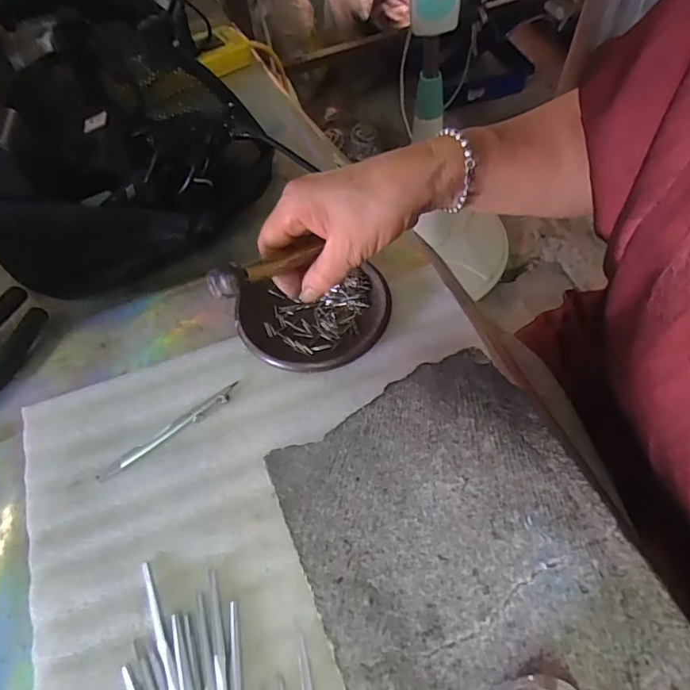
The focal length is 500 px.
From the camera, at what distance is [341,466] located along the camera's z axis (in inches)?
10.61

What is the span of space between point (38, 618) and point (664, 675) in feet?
1.043

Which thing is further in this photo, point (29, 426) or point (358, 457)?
point (29, 426)

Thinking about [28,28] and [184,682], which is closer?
[184,682]

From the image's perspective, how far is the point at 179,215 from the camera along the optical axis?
16.42 inches

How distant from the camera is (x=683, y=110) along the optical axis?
23.1 centimetres

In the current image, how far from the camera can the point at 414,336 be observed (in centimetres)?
37.1

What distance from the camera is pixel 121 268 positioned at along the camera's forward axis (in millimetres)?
426

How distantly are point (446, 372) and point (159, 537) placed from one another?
202 mm

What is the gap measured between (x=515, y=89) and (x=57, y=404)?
1.509 metres

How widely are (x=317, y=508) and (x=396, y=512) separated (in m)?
0.040

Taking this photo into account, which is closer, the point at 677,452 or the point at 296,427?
the point at 677,452

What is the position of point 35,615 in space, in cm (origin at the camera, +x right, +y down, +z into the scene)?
(-17.6, 15.4, 28.8)

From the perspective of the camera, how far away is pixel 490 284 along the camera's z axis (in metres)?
1.057

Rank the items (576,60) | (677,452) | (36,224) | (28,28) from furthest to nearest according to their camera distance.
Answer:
(576,60) → (28,28) → (36,224) → (677,452)

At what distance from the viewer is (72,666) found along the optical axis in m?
0.273

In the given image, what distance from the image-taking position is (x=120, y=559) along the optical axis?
0.992 feet

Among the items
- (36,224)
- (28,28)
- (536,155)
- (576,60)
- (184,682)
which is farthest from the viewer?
(576,60)

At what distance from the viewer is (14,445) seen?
0.346 metres

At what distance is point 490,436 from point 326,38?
1.564 metres

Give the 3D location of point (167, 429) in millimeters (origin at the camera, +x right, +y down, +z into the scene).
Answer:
(-121, 58, 344)

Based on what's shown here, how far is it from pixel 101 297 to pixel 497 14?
1441mm

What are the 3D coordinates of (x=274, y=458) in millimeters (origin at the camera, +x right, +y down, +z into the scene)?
(-38, 62, 274)
